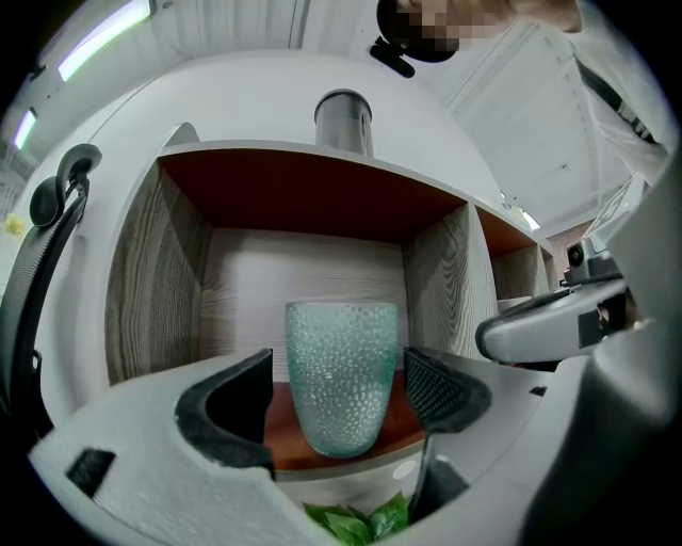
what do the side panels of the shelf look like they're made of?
they look like wood or a wood-grain board.

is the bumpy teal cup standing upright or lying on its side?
standing upright

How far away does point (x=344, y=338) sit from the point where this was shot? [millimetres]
66 mm.

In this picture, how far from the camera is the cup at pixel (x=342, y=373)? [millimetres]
62 mm.

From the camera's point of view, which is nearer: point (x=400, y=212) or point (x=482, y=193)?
Point (x=400, y=212).

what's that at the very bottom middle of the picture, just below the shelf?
it's some green leaves, from a real or fake plant.

